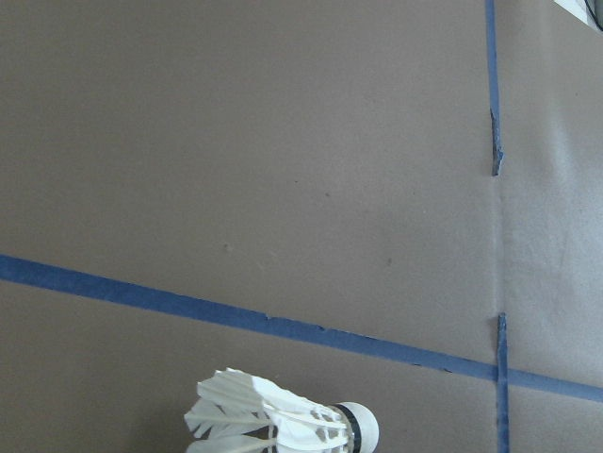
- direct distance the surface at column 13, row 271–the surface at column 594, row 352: 38 centimetres
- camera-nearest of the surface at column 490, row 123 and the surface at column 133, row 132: The surface at column 133, row 132
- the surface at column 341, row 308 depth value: 25 centimetres
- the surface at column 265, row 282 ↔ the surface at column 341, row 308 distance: 5 centimetres
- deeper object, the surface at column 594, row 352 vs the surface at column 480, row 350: The surface at column 594, row 352
